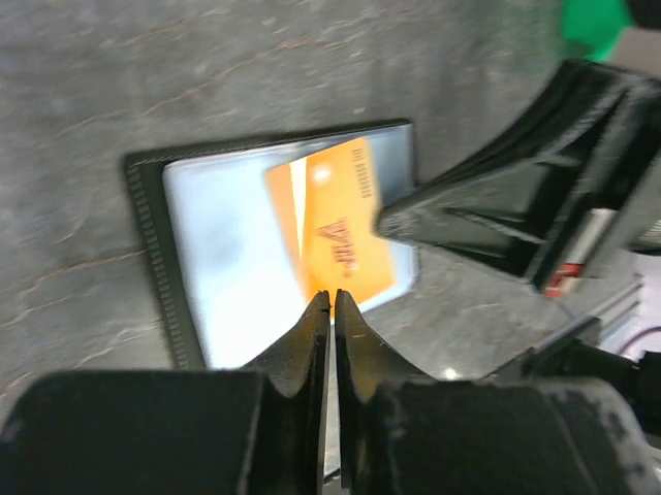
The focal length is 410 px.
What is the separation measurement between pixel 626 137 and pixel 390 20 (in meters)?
0.129

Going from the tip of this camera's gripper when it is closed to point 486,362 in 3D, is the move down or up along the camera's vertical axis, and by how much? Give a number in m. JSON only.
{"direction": "down", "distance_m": 0.083}

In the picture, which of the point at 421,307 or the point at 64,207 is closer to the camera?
the point at 64,207

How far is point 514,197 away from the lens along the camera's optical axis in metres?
0.192

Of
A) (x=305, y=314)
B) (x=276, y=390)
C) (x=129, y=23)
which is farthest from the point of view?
(x=129, y=23)

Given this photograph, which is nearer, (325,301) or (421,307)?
(325,301)

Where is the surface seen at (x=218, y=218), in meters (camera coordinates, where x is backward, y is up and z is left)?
(-0.168, 0.013, 0.049)

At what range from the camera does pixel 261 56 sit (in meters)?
0.174

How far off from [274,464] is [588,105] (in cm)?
18.1

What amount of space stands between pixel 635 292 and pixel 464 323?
0.496m

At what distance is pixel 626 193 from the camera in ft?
0.551

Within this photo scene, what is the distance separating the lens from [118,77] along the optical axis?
0.142 meters

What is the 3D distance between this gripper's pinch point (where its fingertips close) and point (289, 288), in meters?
0.053

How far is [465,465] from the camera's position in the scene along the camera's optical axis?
0.029 m

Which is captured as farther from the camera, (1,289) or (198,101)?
(198,101)

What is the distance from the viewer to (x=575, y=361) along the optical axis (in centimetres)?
43.9

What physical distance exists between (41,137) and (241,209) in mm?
73

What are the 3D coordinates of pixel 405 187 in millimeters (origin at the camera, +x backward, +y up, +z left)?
(-233, 35, -39)

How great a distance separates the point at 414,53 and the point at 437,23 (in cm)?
2.8

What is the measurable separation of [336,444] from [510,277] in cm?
14.8

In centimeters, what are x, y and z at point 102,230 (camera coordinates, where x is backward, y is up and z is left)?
(-14.7, 0.7, 8.6)

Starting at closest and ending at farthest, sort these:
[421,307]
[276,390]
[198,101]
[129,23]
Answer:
[276,390]
[129,23]
[198,101]
[421,307]

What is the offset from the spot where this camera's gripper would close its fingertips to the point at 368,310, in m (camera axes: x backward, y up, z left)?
(-0.098, -0.018, -0.021)

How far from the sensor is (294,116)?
190 millimetres

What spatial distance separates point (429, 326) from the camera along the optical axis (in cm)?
29.3

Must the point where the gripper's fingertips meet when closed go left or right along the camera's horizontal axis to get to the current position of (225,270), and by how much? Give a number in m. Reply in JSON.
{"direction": "left", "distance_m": 0.046}

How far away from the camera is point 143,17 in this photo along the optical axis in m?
0.143
